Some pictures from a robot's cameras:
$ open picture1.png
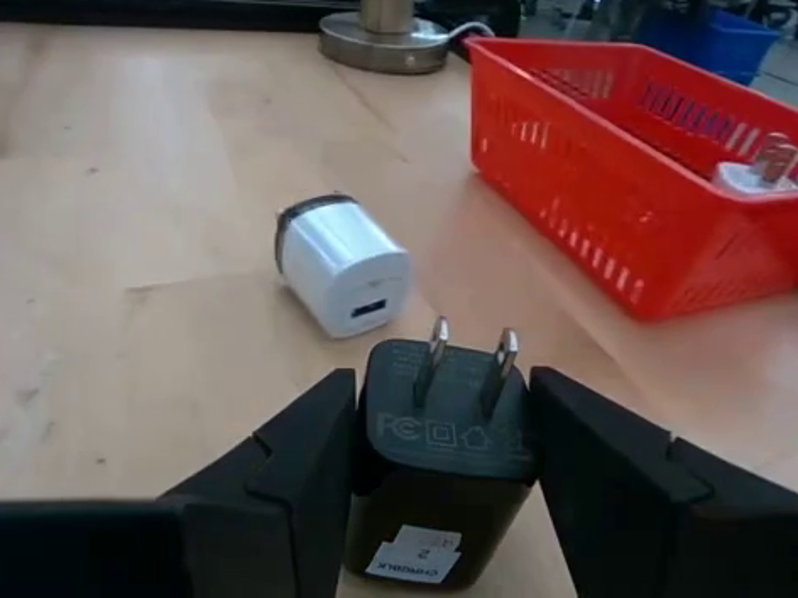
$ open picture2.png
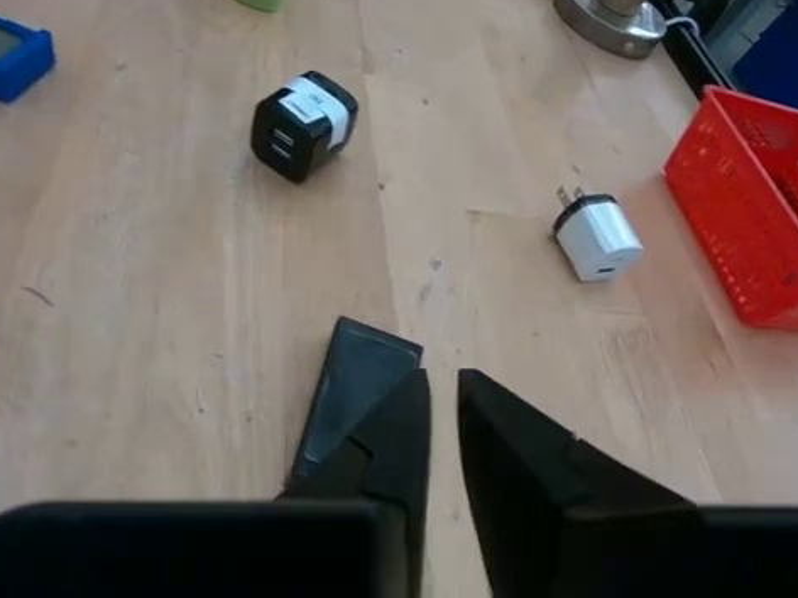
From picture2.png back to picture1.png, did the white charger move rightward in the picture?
no
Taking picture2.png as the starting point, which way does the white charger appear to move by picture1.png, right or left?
left
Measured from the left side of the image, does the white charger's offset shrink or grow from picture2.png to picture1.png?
shrink
